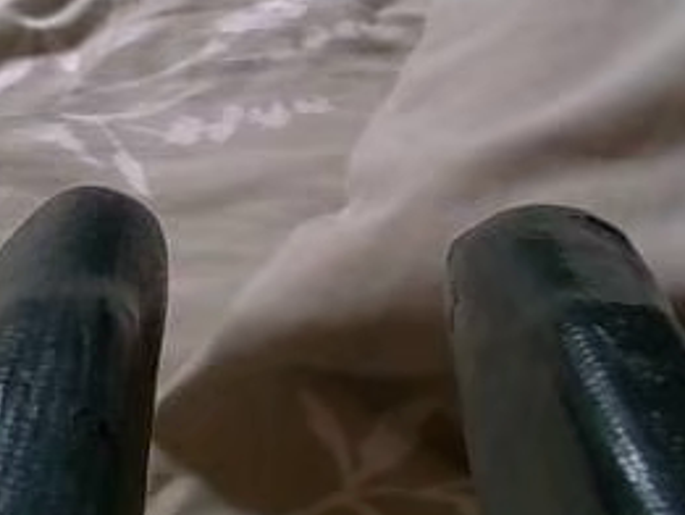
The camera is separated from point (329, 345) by 9.6 in.
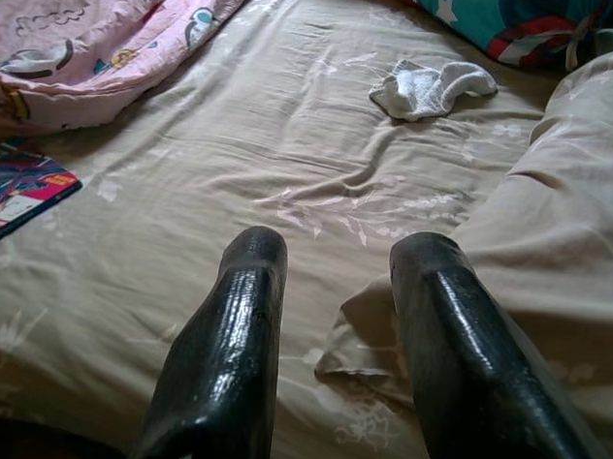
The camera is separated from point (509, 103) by 22.6 in.
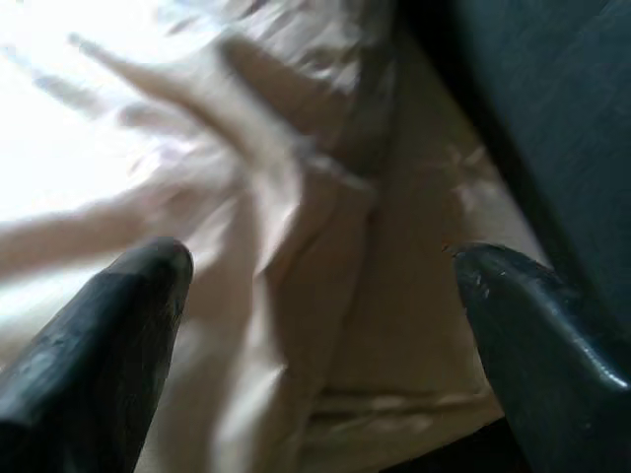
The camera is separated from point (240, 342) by 5.4 in.
